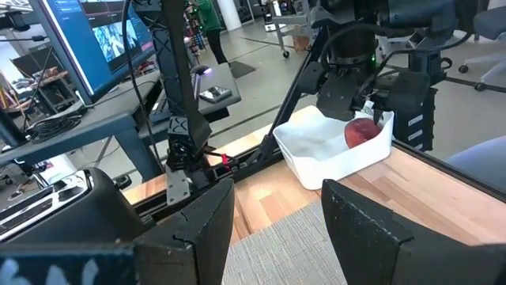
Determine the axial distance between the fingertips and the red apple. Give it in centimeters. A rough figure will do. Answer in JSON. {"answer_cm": 35}
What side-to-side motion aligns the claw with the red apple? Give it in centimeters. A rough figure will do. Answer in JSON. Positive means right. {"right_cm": 18}
